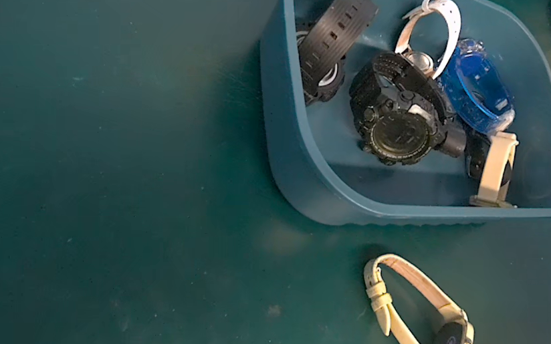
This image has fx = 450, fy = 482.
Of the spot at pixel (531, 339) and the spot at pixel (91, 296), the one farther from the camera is the spot at pixel (531, 339).
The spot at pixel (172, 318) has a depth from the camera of two hundred thirty millimetres.
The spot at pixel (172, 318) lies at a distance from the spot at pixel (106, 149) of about eighty-two millimetres.
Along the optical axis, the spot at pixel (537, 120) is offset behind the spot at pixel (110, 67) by seventy-eight millimetres.
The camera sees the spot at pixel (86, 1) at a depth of two hundred fifty-three millimetres.
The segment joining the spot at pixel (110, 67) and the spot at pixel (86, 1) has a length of thirty-seven millimetres.
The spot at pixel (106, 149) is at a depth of two hundred thirty-nine millimetres.
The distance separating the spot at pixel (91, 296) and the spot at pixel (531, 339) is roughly two hundred ninety-four millimetres.
